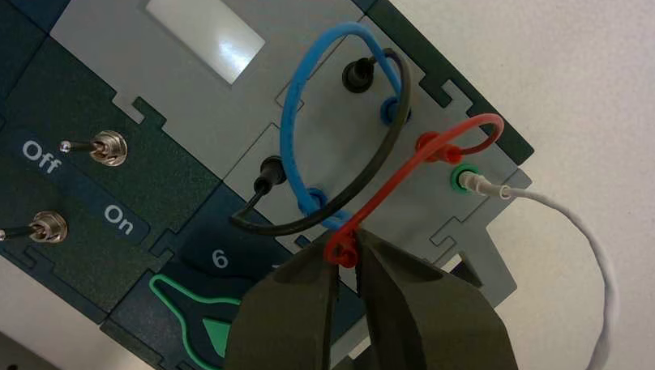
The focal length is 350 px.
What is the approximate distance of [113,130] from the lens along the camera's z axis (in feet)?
0.531

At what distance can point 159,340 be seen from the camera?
187 millimetres

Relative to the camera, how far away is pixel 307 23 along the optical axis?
0.150 metres

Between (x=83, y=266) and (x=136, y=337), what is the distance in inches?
1.88

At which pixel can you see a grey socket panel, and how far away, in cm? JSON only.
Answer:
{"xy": [424, 195], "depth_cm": 16.6}

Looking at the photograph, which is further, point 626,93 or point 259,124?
point 626,93

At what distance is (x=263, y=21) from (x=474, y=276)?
0.528 ft

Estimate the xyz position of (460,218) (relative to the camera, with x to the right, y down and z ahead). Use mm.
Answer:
(65, 16, 169)

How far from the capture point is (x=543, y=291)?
0.274 metres

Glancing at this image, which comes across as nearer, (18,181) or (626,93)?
(18,181)

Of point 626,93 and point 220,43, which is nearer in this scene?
point 220,43

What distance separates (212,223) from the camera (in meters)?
0.171

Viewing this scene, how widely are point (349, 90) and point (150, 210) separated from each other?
114 mm

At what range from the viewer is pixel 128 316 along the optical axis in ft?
0.605

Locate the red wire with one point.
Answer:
(399, 175)

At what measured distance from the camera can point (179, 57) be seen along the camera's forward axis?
154 millimetres

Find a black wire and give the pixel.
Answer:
(375, 162)

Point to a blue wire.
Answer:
(289, 110)

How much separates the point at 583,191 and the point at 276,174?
0.235 meters

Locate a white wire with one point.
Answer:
(599, 252)

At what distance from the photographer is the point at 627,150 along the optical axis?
246 mm

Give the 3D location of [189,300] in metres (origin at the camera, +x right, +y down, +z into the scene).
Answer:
(-0.064, 0.053, 0.159)
